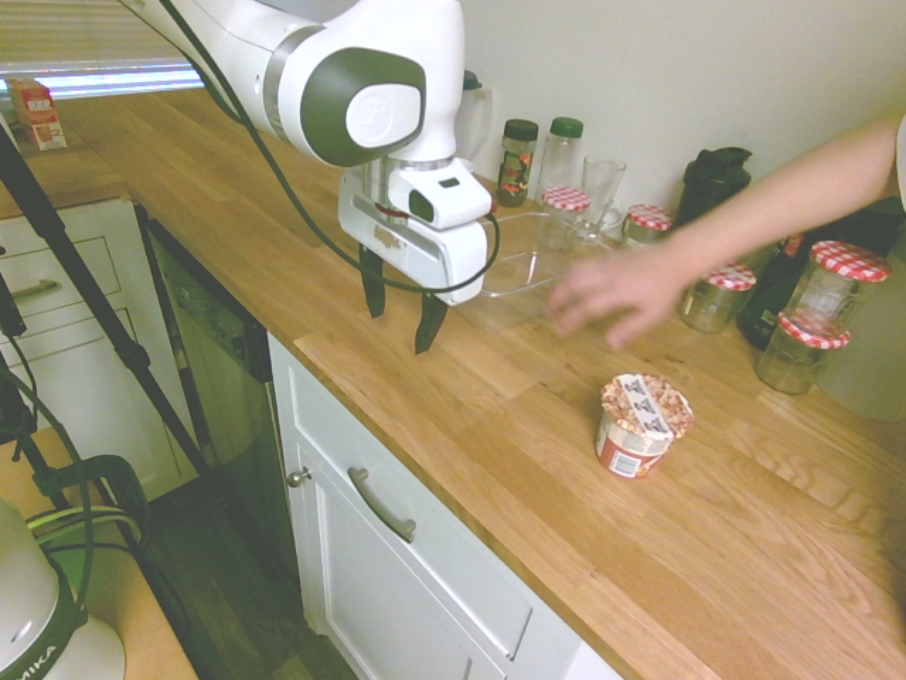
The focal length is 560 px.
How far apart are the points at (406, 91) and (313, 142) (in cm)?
8.0
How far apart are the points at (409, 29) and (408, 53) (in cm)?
1.7
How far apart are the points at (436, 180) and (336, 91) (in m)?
0.14
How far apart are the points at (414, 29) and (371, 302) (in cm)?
30.9
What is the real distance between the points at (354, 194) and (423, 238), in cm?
11.5
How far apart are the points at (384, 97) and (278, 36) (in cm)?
9.2
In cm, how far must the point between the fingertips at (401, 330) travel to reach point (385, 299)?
4.5
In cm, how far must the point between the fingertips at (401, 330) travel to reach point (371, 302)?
4.9
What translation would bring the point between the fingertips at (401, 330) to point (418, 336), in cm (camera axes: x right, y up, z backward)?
2.3, -0.7, 4.4
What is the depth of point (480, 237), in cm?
51.3
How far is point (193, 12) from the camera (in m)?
0.40
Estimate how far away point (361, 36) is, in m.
0.40
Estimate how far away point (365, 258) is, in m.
0.63
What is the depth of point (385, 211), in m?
0.54
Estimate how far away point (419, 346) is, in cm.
61.1
